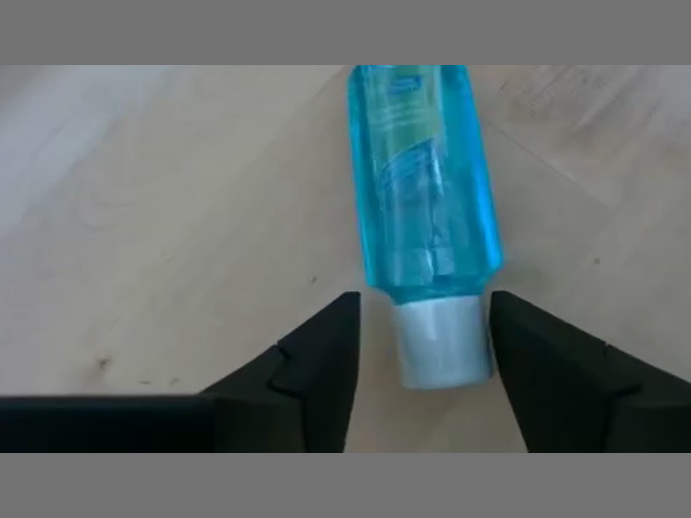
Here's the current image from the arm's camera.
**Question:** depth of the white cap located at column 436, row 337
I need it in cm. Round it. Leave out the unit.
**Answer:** 9

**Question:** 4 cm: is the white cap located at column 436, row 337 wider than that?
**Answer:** nope

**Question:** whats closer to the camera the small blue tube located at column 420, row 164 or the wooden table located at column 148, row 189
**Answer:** small blue tube

